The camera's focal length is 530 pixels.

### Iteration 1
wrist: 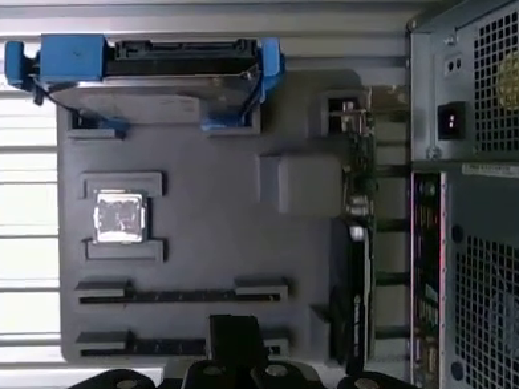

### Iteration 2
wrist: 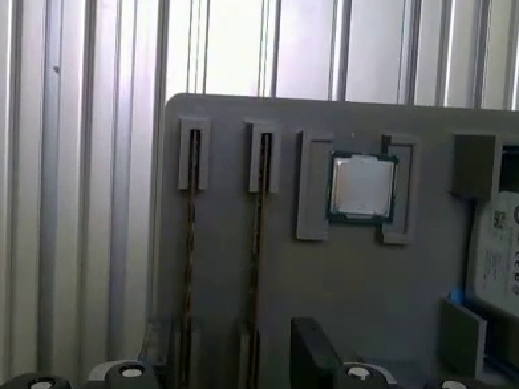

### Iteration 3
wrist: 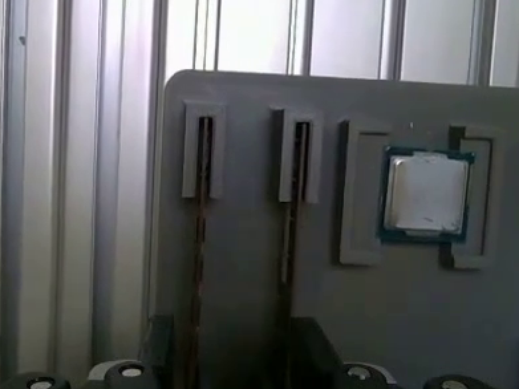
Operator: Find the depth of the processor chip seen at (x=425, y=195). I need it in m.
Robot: 0.216 m.
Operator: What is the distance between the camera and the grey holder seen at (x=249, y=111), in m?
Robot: 0.213 m.
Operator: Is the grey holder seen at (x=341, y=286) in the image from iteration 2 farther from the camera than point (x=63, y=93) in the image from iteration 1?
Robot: Yes.
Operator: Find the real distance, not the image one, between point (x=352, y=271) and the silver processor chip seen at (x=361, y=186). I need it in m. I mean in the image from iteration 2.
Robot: 0.050 m.
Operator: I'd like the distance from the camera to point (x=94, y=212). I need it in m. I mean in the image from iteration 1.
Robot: 0.349 m.
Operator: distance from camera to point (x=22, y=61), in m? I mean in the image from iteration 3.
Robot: 0.205 m.
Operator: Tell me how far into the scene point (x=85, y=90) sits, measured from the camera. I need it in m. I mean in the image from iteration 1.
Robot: 0.227 m.
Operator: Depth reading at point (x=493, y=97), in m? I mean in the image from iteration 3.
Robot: 0.228 m.
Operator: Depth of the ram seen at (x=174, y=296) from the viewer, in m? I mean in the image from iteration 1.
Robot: 0.363 m.
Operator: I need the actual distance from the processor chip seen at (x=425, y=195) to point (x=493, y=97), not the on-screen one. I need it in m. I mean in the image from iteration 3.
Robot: 0.053 m.
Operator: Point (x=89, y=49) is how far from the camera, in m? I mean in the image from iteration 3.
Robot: 0.208 m.
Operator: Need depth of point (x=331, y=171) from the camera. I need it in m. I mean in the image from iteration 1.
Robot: 0.240 m.
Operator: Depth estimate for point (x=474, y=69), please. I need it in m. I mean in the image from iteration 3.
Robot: 0.234 m.
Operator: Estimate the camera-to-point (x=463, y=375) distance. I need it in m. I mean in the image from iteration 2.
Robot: 0.288 m.
